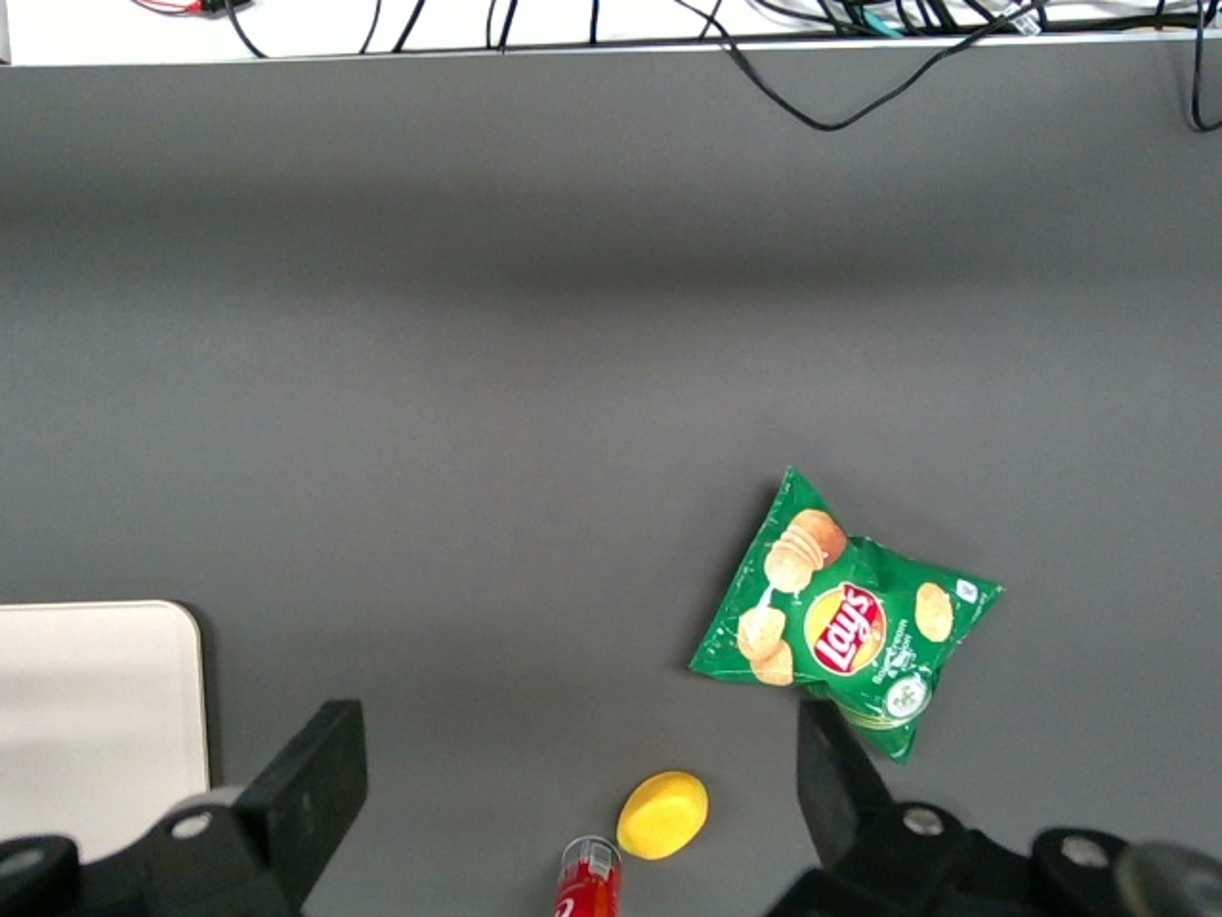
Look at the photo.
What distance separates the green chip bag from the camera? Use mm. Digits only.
587

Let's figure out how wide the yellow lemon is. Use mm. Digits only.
58

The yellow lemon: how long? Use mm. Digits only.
81

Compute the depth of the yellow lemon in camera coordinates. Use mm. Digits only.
612

